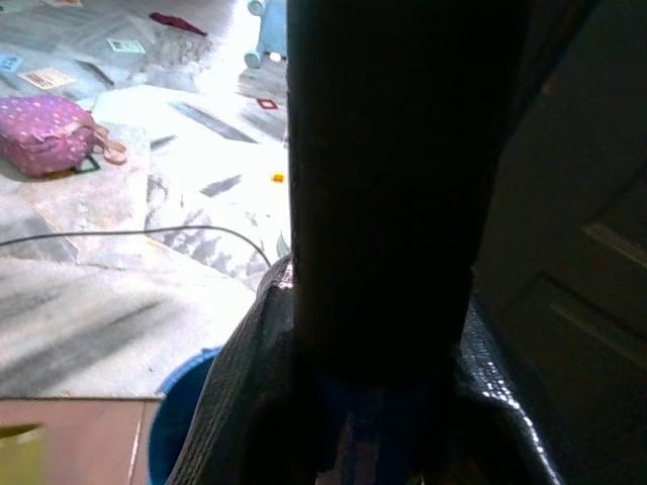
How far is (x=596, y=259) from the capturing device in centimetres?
46.6

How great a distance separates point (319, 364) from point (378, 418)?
12 mm

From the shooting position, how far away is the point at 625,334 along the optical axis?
0.49 metres

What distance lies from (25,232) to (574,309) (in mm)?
1138

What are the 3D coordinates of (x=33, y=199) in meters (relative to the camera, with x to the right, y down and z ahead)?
(-0.749, -0.097, 1.063)

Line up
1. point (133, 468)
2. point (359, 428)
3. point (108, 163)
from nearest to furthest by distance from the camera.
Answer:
point (359, 428), point (133, 468), point (108, 163)

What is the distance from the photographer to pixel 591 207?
0.44 meters

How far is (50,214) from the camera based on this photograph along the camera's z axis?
104.2 cm

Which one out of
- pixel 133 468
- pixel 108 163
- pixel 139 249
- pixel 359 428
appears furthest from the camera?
pixel 108 163

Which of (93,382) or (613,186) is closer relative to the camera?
(613,186)

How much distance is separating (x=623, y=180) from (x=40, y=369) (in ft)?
3.24

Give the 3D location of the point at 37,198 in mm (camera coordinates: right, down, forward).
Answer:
(-743, -100, 1069)

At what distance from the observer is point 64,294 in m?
0.91

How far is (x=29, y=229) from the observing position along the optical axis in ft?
3.26

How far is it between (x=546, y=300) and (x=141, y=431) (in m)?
0.74

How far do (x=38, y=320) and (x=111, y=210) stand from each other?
1.145 ft

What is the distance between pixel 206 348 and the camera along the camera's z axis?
35.53 inches

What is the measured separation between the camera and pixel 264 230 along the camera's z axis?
3.911 ft

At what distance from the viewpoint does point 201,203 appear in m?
1.21

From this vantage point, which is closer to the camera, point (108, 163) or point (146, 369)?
point (146, 369)

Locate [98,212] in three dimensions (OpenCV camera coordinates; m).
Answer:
(-0.594, -0.064, 1.086)

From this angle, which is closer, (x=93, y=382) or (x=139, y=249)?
(x=93, y=382)
